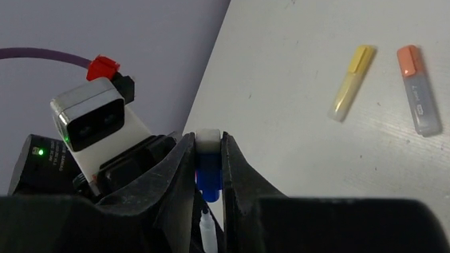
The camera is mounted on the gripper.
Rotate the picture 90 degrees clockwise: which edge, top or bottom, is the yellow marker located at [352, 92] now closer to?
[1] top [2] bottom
2
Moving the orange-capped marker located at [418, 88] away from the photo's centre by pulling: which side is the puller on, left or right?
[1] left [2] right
2
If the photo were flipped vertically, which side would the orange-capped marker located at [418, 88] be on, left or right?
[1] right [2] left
1
